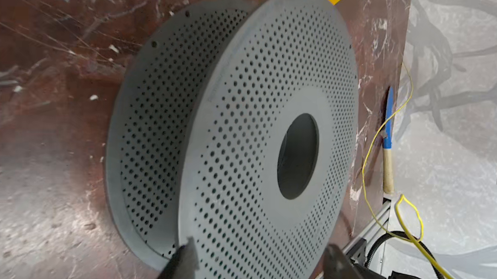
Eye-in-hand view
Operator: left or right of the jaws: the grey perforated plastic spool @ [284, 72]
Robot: My answer: right.
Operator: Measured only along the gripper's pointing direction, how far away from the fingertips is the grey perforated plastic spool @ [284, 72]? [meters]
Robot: The grey perforated plastic spool @ [284, 72]: 0.089 m.
